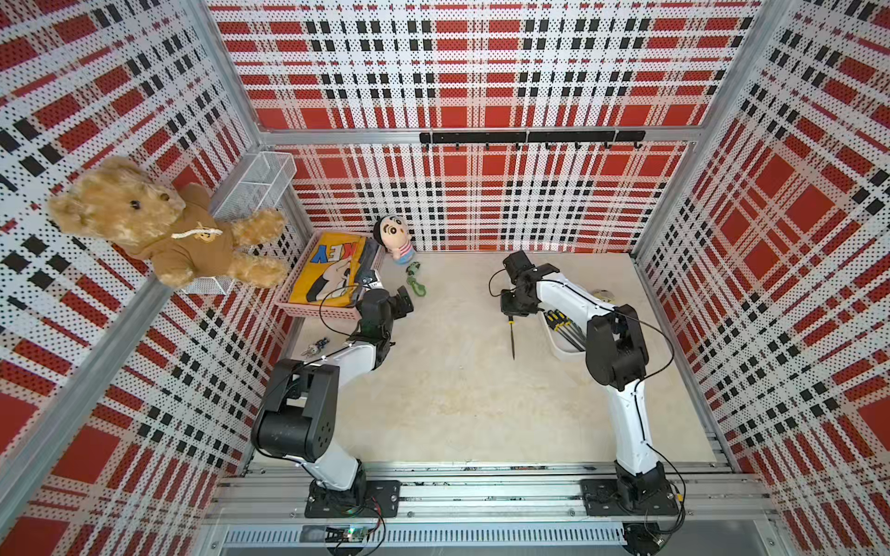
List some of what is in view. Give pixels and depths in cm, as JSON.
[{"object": "cartoon boy plush doll", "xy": [394, 232], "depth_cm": 110.3}, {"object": "green keychain toy", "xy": [420, 289], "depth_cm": 114.0}]
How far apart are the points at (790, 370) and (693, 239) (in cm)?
43.0
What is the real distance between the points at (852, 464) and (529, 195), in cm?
92.6
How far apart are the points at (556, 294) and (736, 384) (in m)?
0.55
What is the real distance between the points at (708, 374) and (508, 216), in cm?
75.5
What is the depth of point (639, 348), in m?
0.60
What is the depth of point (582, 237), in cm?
124.9
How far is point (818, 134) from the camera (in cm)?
64.0
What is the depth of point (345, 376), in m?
0.57
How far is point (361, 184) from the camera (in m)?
1.07
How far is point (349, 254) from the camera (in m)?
1.11
